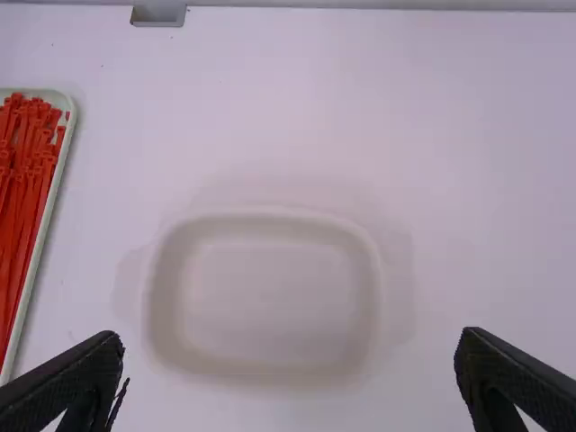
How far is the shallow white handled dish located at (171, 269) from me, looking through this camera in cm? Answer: 30.7 centimeters
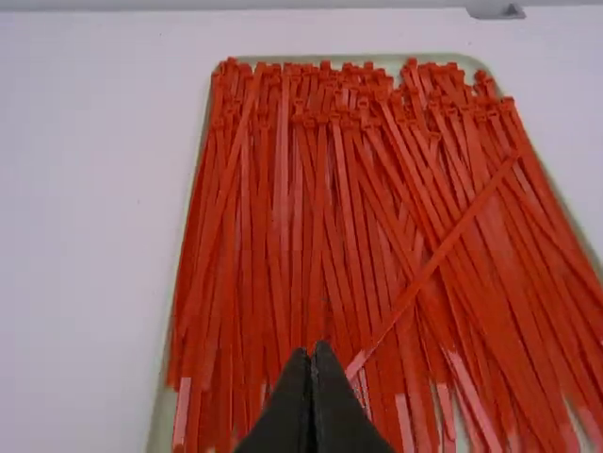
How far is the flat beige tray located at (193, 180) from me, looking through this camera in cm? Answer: 26.7 centimeters
